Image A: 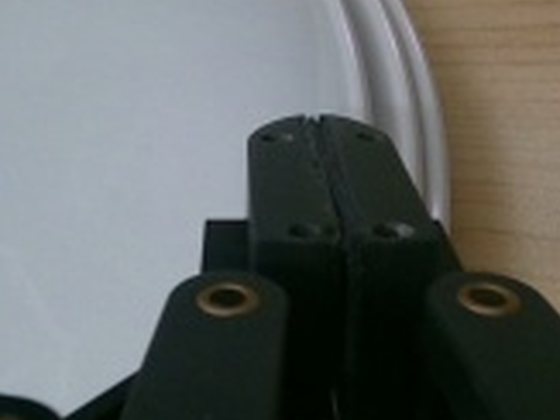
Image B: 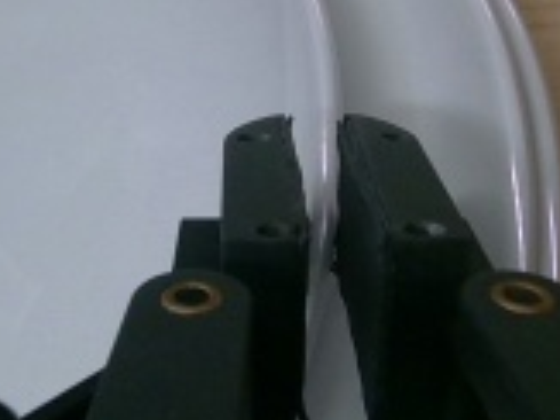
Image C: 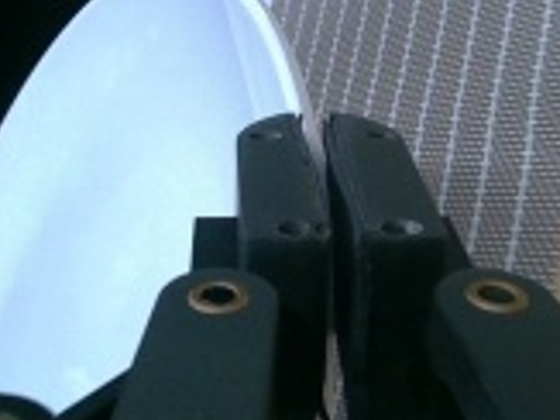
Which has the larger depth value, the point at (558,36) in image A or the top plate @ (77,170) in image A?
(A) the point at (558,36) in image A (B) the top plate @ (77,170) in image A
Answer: B
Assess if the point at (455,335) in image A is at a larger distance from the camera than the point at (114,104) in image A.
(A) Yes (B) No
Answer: B
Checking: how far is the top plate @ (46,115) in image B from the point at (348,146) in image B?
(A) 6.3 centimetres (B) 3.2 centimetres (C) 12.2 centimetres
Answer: C
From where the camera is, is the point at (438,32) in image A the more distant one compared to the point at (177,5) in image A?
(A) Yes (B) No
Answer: B
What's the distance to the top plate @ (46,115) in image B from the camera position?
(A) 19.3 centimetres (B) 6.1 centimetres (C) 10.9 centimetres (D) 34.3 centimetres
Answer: A
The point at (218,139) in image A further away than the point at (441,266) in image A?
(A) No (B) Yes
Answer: B
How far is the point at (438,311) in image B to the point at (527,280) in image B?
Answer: 0.9 centimetres
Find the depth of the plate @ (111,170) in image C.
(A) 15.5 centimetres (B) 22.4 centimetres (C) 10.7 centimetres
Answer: B
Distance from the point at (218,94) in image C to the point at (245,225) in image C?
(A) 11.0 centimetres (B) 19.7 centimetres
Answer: A
